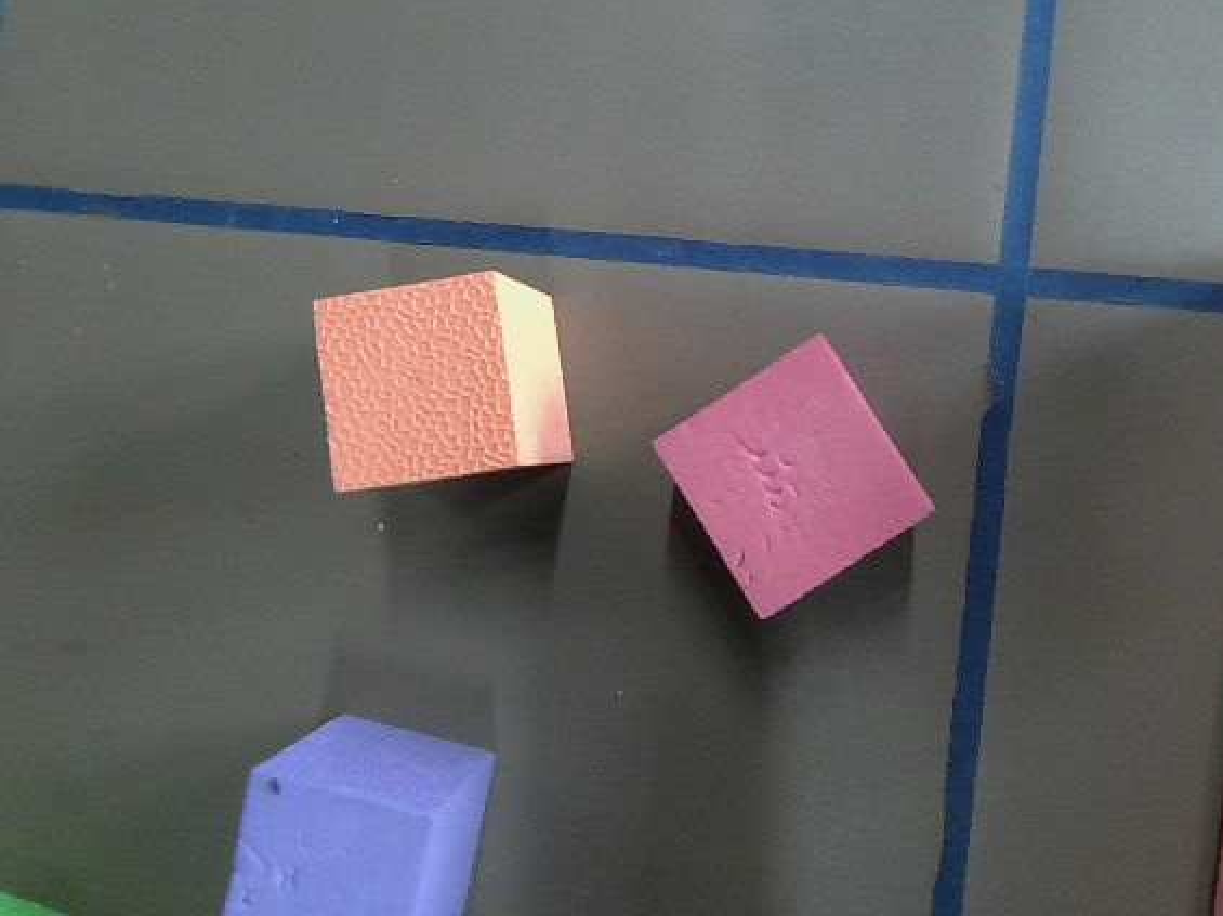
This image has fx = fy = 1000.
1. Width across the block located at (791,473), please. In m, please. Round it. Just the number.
0.06
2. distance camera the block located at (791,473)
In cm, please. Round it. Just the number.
29
